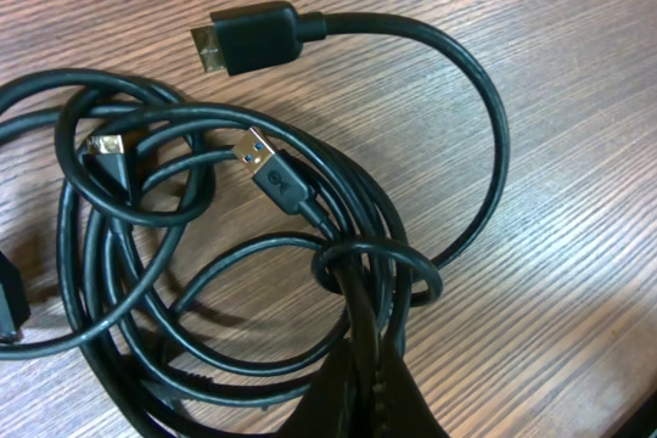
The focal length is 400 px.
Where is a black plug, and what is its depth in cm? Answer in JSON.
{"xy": [258, 34], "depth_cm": 9.9}
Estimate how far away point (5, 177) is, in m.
0.136
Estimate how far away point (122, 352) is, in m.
0.157
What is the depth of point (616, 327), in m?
0.309
